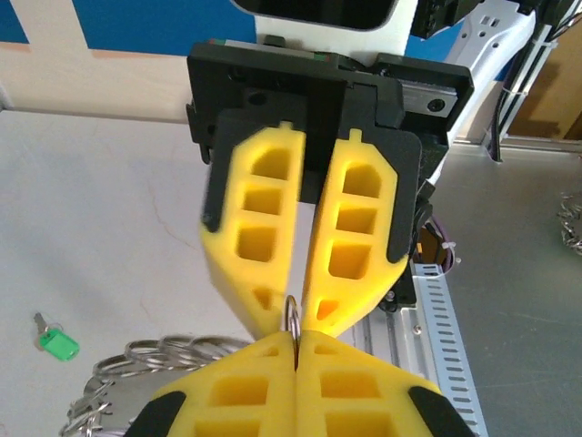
- Quick one: fingertip distance to the green key at column 56, row 343, in centimetres? Round it. Don't use digits.
- forty-two centimetres
